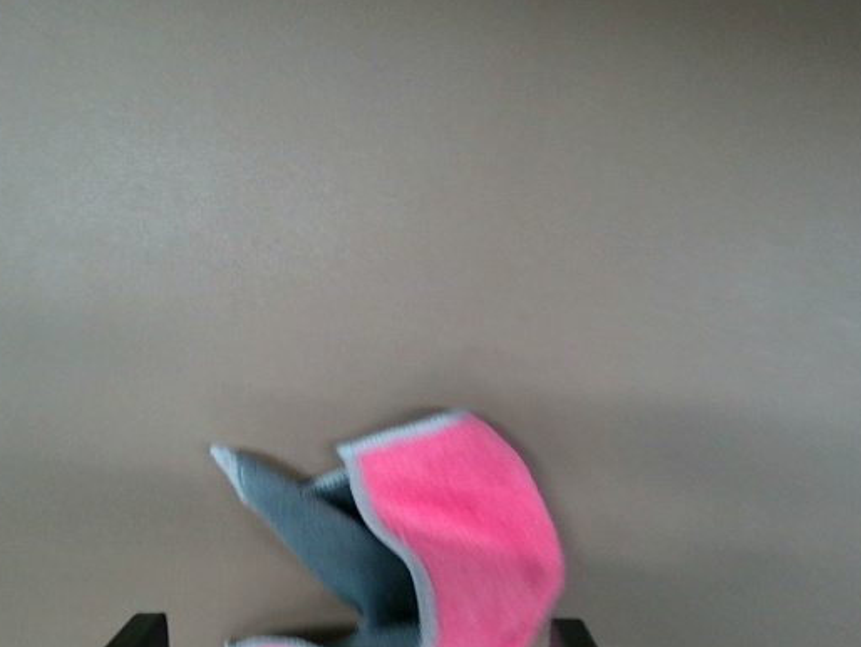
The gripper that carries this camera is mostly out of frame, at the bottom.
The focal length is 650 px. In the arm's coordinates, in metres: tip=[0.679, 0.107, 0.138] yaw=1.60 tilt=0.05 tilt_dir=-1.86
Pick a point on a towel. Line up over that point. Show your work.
Towel: pixel (431, 535)
Spot straight below the gripper: (392, 507)
Gap right in the image ≈ 0.017 m
Gap up in the image ≈ -0.011 m
Image right, in the arm's axes = (cos(yaw), sin(yaw)) = (cos(1.60), sin(1.60)) = (-0.029, 1.000)
Image up, in the arm's axes = (-sin(yaw), cos(yaw)) = (-1.000, -0.029)
Move = gap right × image right + gap up × image up = 0.017 × (-0.029, 1.000) + (-0.011) × (-1.000, -0.029) = (0.011, 0.017) m
New position = tip + move = (0.679, 0.107) + (0.011, 0.017) = (0.690, 0.124) m
Distance to move = √(0.011² + 0.017²) = 0.02025 m
Lined up to begin with (within 0.02 m)? 0.02025 ≥ 0.02, so no
